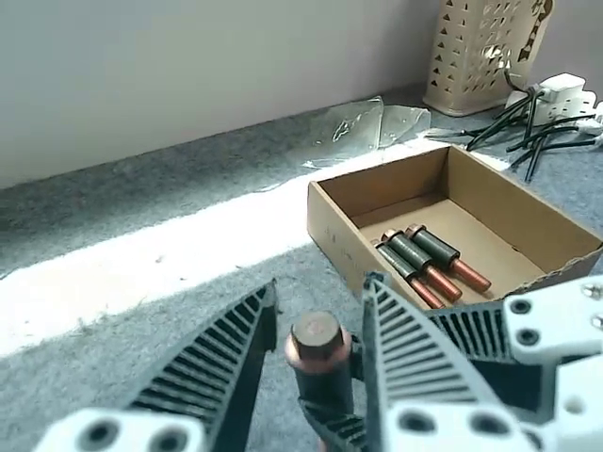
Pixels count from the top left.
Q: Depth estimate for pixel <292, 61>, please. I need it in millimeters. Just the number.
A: 508
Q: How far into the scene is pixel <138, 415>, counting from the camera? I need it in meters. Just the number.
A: 0.075
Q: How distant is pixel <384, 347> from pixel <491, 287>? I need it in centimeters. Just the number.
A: 25.6
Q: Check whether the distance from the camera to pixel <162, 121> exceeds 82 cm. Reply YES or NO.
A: NO
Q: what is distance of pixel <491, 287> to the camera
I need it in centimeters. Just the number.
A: 31.8
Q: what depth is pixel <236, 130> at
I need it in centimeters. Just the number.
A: 52.0
